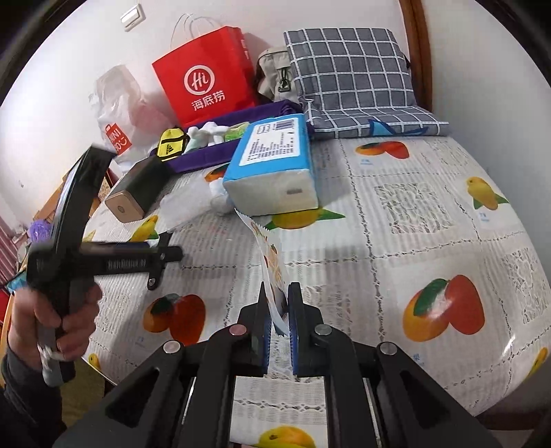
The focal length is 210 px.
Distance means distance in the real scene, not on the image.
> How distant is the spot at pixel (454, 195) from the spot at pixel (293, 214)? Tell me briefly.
Close to 19.8 cm.
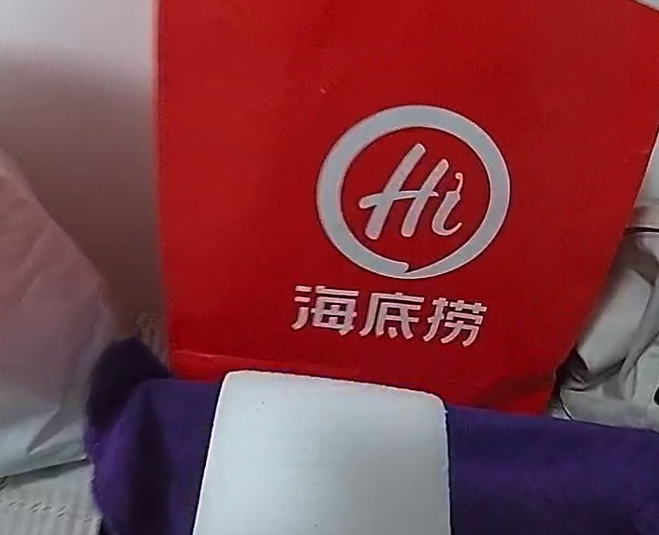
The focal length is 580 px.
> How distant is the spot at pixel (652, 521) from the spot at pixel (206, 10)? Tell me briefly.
Close to 35.1 cm.
